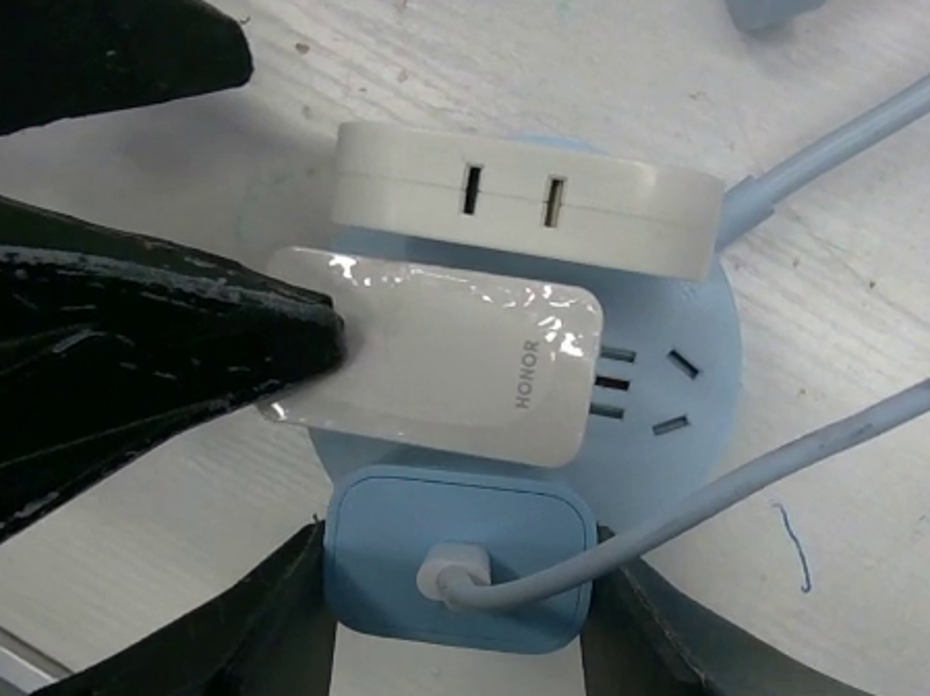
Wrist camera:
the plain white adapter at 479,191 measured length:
61 mm
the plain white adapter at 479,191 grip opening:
16 mm
